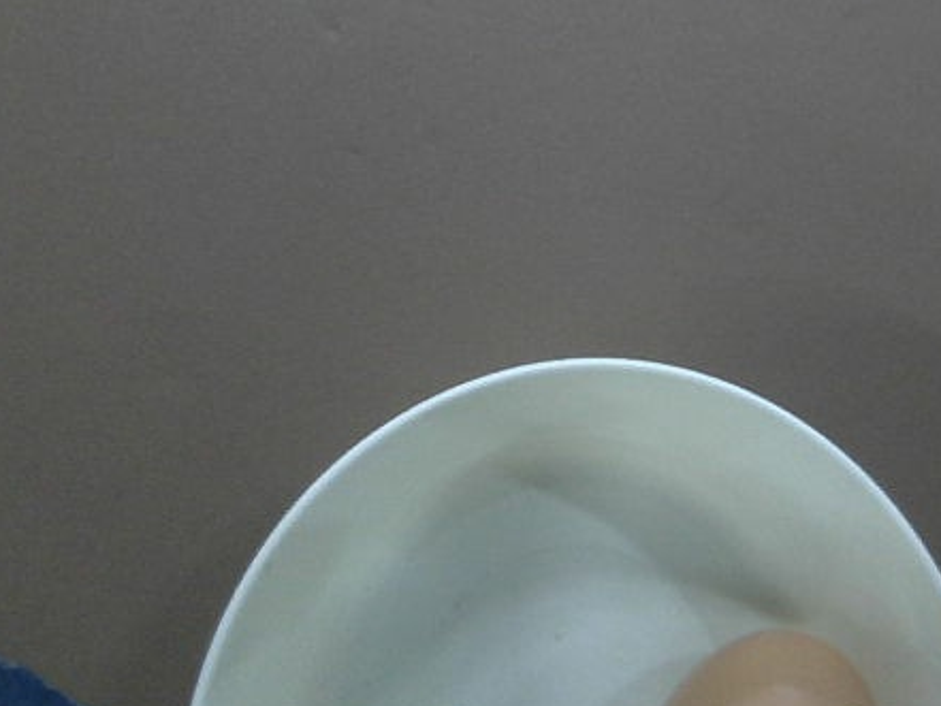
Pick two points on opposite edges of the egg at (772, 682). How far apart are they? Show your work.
Actual span ≈ 3.4 cm
Edge pixels: (683, 682), (865, 682)
Span in the image = 865 - 683 = 182 px
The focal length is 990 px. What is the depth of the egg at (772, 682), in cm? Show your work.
Distance = focal length * actual span / span in the image = 990 * 3.4 / 182 = 18.5 cm
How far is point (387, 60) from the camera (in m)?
0.215
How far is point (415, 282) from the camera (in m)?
0.203
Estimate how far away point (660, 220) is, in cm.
21.2
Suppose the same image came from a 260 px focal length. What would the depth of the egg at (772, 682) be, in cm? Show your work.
Distance = focal length * actual span / span in the image = 260 * 3.4 / 182 = 4.9 cm
